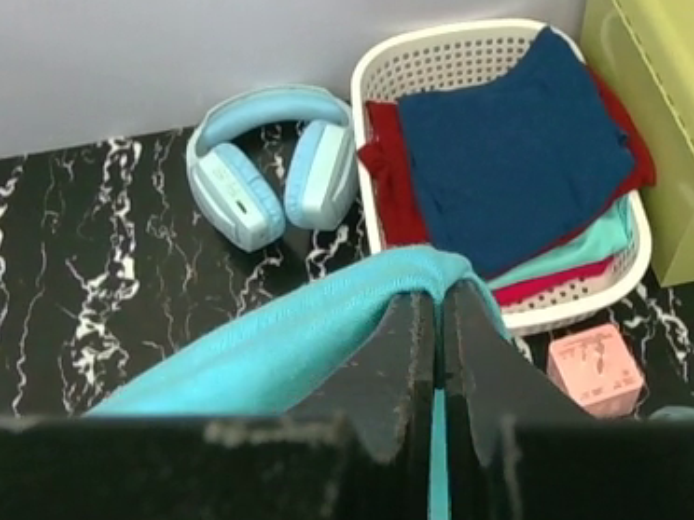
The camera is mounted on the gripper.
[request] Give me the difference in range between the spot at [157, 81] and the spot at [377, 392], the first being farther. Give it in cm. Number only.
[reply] 71.5
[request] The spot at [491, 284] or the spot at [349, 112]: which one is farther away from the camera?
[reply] spot at [349, 112]
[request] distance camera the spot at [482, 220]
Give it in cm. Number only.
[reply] 65.6
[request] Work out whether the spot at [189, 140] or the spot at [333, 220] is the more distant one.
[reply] spot at [189, 140]
